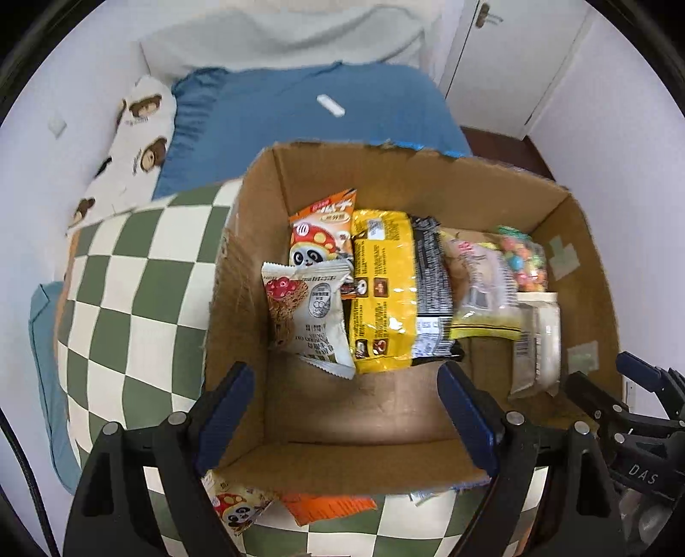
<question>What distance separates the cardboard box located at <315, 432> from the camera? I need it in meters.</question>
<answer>about 0.203 meters</answer>
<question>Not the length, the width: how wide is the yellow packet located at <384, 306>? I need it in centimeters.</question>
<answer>about 5.0 centimeters</answer>
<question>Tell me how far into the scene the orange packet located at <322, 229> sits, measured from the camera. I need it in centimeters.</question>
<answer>about 22.2 centimeters</answer>
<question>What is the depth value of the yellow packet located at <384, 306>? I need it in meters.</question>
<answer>about 0.212 meters</answer>
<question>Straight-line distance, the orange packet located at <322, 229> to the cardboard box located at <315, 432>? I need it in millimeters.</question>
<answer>about 176 millimeters</answer>
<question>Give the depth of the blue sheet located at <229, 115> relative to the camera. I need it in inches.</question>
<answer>about 30.9 inches</answer>
